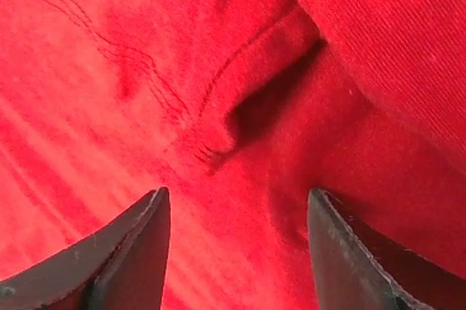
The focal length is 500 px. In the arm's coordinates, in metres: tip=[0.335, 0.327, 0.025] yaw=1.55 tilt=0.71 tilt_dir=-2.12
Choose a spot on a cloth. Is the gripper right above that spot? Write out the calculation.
Cloth: pixel (383, 17)
Going straight down, the gripper lands at: (259, 182)
Offset right in the image: about 0.036 m
Offset up in the image: about 0.062 m
Image right, in the arm's axes = (cos(yaw), sin(yaw)) = (cos(1.55), sin(1.55)) = (0.021, 1.000)
Image up, in the arm's axes = (-sin(yaw), cos(yaw)) = (-1.000, 0.021)
Move = offset right * image right + offset up * image up = 0.036 * (0.021, 1.000) + 0.062 * (-1.000, 0.021) = (-0.061, 0.037) m
Goal = tip + move = (0.335, 0.327) + (-0.061, 0.037) = (0.274, 0.364) m
Distance to move = sqrt((-0.061)^2 + 0.037^2) = 0.071 m
Lined up (within 0.02 m)? 0.071 >= 0.02, so no
